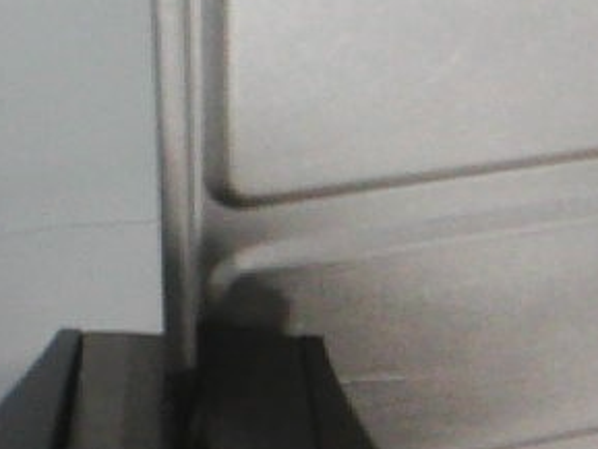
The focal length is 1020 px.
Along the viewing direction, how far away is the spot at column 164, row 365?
11.1 cm
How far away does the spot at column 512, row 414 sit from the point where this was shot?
15.5 cm
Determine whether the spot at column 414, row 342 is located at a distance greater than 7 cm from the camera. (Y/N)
Y
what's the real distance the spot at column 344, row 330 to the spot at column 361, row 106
3.1 cm
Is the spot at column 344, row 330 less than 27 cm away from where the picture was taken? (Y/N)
Y
